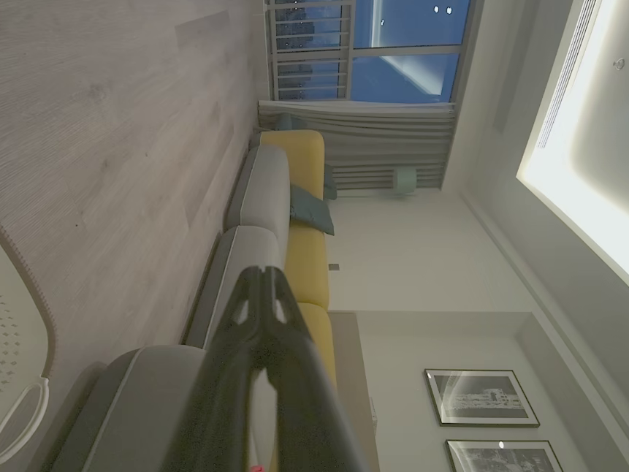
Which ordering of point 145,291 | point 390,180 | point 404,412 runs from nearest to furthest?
1. point 145,291
2. point 404,412
3. point 390,180

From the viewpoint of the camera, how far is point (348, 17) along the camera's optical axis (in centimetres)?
378.8

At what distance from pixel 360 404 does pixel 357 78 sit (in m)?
3.44

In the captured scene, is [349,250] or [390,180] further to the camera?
[390,180]

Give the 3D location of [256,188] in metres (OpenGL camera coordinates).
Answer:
(-0.406, 0.329, -2.426)

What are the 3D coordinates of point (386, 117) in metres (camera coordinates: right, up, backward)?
(0.798, 1.335, -4.116)

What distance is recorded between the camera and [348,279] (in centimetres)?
322.5

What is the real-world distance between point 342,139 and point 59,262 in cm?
383.0

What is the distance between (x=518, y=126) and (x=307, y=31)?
95.18 inches

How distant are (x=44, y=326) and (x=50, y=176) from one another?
0.36 meters

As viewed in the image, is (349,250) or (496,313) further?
(349,250)

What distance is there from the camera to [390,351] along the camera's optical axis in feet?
9.72

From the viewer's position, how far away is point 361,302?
2.99 meters

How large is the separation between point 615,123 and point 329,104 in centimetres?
255.6

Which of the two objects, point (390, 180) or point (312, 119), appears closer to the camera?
point (312, 119)

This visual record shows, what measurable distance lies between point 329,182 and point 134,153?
3.27 m

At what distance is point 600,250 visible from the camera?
283.3cm

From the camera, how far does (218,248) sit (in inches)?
74.98

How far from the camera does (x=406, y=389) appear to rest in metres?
2.70

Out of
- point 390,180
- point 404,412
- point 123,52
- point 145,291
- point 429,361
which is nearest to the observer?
point 123,52

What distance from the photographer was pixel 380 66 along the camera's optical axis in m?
4.11

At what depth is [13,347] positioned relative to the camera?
0.44 m

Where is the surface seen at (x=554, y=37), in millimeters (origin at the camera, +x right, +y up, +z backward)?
(2201, 1831, -3446)
